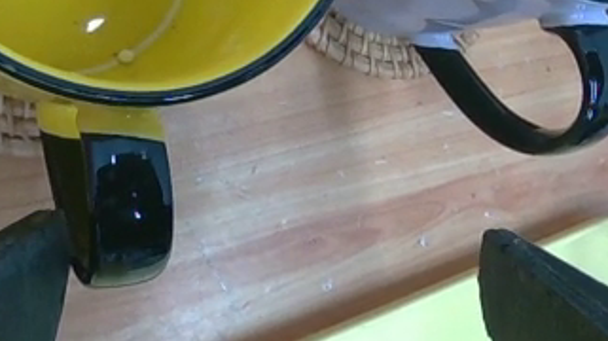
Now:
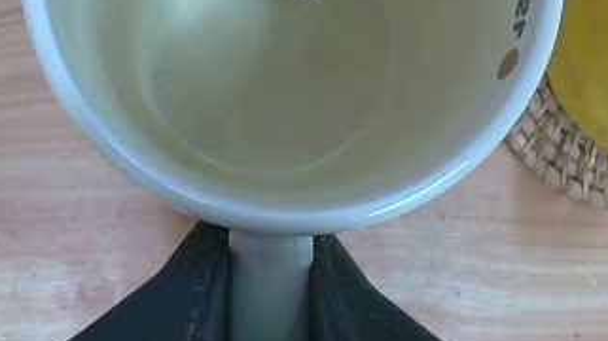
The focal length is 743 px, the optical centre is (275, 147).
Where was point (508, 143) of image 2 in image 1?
out of view
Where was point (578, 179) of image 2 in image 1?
out of view
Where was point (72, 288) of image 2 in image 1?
out of view
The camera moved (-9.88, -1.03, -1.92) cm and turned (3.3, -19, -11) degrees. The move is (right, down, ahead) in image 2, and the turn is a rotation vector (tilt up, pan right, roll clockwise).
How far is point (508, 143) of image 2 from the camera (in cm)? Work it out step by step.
Same point in image 1: out of view, so can't triangulate
Depth ≈ 22.4 cm
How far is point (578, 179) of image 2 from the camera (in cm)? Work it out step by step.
Same point in image 1: out of view, so can't triangulate
Depth ≈ 22.4 cm
